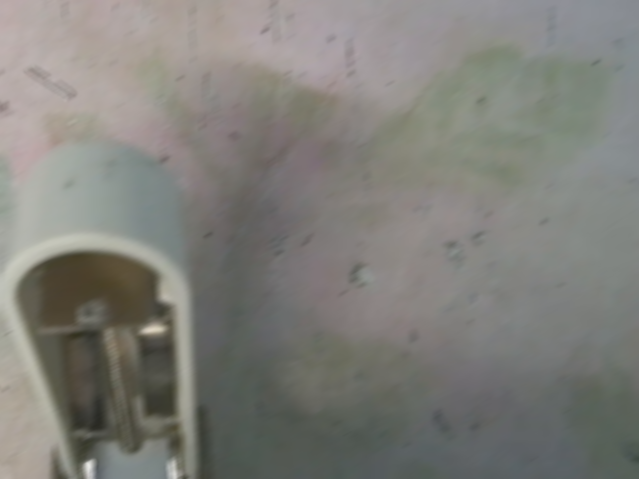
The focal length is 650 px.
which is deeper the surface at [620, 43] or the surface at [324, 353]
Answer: the surface at [620, 43]
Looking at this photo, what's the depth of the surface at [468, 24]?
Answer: roughly 159 mm
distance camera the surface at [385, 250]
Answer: roughly 146 mm
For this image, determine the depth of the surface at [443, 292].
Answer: roughly 147 mm
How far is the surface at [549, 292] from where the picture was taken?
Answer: roughly 152 mm
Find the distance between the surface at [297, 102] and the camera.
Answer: roughly 148 mm
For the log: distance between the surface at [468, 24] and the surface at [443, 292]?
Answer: roughly 56 mm
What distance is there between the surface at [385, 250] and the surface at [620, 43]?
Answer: roughly 66 mm
